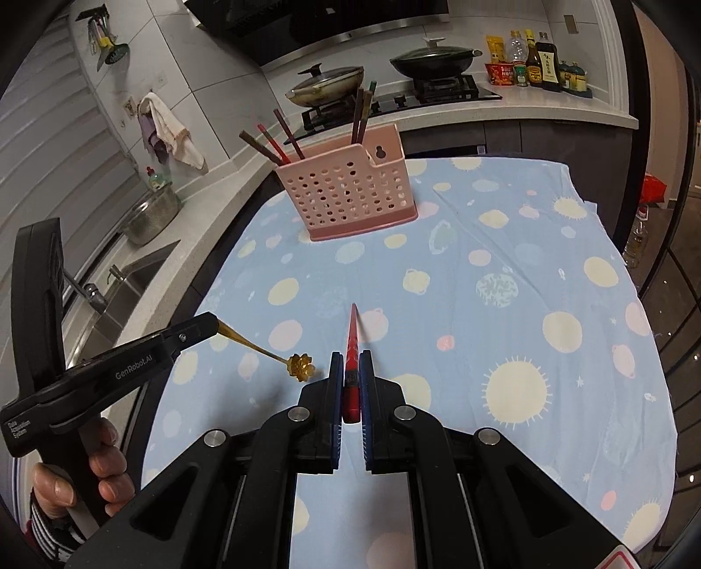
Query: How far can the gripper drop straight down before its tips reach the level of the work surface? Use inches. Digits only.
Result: 5.2
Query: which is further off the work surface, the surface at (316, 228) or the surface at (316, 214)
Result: surface at (316, 214)
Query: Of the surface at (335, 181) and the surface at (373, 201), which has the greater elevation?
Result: surface at (335, 181)
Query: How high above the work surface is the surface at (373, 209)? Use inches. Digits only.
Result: 1.3
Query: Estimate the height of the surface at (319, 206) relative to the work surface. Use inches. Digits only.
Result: 2.4
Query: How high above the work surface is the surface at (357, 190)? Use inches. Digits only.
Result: 2.8
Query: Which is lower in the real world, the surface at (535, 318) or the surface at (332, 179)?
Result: surface at (535, 318)
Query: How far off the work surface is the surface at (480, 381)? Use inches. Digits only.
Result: 0.0
